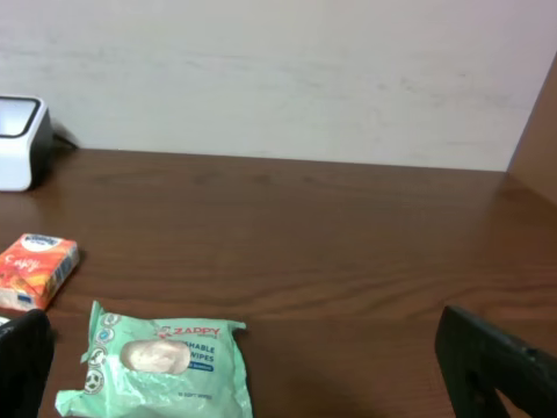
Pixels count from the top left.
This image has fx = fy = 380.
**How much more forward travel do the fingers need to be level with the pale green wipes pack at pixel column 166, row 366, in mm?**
Around 100 mm to go.

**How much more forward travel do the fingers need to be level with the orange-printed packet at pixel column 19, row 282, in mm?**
Around 172 mm to go.

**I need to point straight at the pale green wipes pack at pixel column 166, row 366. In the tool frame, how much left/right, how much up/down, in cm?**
To line the gripper up with the pale green wipes pack at pixel column 166, row 366 in its own frame, it should move 4.6 cm to the left and 11.6 cm down.

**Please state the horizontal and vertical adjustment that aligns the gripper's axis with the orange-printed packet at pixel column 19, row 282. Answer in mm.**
It's 176 mm to the left and 107 mm down in the gripper's frame.

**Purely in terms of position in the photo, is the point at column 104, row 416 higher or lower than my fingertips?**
In the photo, the point at column 104, row 416 appears lower than the fingertips.

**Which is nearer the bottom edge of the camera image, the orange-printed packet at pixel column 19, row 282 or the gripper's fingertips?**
The gripper's fingertips are nearer the bottom of the camera image than the orange-printed packet at pixel column 19, row 282.

